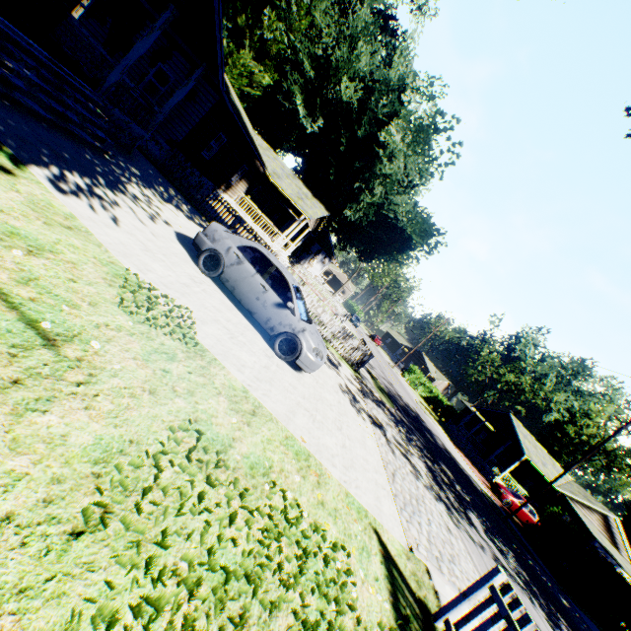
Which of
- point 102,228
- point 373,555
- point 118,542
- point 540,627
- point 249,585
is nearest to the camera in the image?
point 118,542

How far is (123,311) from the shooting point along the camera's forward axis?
4297 millimetres

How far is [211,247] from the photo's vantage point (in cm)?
831

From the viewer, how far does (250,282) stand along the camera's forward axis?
26.8ft

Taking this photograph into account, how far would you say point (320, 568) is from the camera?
361cm

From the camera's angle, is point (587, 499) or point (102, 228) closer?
point (102, 228)

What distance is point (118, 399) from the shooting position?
313 cm

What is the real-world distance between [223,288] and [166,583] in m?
7.34

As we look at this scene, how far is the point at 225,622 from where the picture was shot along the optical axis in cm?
238

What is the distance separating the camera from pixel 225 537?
2920 millimetres

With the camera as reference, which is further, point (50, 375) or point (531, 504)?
point (531, 504)

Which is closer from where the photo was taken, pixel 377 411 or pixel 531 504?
pixel 377 411

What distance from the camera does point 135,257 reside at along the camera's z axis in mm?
5855

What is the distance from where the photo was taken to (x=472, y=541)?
970cm

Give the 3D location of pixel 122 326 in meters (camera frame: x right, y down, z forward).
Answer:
(-2.47, 0.15, 4.04)

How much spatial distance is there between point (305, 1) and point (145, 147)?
793 inches

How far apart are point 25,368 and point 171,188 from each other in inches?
530

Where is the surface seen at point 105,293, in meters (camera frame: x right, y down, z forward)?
(-2.85, -0.30, 4.28)

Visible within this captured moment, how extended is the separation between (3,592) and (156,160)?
1787 centimetres

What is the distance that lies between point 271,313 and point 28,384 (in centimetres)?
574

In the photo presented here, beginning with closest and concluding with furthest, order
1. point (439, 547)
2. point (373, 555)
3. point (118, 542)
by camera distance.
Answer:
1. point (118, 542)
2. point (373, 555)
3. point (439, 547)

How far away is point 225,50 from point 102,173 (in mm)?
24856

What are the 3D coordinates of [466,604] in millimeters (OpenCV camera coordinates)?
(2129, 4070, 4438)
